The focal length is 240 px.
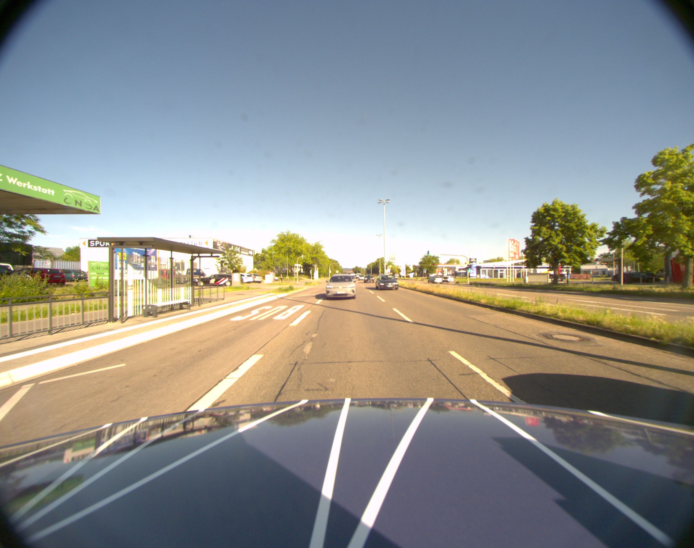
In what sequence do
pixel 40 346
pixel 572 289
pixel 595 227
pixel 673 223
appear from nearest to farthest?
pixel 40 346, pixel 673 223, pixel 572 289, pixel 595 227

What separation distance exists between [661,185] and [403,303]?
25.2m

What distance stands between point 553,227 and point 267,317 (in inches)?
1509

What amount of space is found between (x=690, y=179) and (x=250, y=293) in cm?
3463

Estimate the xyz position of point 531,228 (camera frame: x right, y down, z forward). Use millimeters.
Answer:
(23924, -6357, 31905)

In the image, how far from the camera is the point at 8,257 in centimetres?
3449

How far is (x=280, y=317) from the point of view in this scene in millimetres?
10078

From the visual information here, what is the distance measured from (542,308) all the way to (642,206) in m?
24.0

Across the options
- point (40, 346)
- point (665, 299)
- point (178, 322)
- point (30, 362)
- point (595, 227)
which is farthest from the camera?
point (595, 227)

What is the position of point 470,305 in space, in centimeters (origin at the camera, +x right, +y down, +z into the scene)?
(578, 136, 1152)

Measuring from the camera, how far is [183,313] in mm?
10078

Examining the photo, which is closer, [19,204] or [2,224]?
[19,204]

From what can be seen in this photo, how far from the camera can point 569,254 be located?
28.6 metres

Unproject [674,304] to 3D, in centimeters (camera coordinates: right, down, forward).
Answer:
(1817, 153, 1358)

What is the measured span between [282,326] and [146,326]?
4261mm

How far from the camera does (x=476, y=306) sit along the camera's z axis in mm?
11019

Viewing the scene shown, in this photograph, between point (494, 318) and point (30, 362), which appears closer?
point (30, 362)

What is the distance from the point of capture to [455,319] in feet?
28.3

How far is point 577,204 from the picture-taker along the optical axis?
30.4 m

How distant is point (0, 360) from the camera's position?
4.67 meters

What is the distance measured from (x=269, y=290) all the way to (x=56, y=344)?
60.4ft

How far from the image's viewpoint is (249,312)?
37.8 ft

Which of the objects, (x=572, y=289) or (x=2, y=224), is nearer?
(x=572, y=289)
